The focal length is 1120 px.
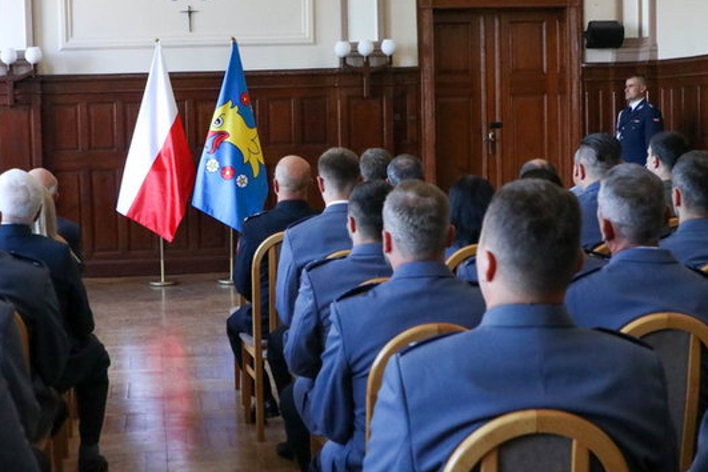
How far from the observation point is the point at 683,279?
2961 mm

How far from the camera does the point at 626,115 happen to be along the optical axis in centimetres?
1021

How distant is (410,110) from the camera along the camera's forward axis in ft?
34.0

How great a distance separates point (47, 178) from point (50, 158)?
3.92 metres

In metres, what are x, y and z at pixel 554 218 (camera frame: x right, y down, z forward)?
(0.36, -0.03, 2.03)

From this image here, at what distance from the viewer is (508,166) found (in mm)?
10772

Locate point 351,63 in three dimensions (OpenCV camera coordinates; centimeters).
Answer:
(-2, -157, 1013)

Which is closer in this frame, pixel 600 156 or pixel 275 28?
pixel 600 156

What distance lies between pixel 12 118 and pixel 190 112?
1573 millimetres

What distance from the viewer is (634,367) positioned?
195 centimetres

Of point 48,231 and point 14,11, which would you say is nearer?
point 48,231

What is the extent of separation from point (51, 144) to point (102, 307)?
2.13 metres

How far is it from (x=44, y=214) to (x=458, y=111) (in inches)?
254

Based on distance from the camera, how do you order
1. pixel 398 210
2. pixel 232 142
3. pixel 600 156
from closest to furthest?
pixel 398 210, pixel 600 156, pixel 232 142

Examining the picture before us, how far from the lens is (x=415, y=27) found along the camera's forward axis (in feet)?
33.7

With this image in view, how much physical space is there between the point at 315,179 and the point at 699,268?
6882mm

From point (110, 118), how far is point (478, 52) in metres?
3.49

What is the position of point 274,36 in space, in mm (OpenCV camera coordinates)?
(-724, -1807, 10050)

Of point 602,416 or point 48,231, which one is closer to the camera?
point 602,416

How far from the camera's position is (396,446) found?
194 centimetres

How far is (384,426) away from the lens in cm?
198

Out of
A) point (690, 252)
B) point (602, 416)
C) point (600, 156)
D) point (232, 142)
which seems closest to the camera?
point (602, 416)

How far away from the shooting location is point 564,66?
1074 centimetres
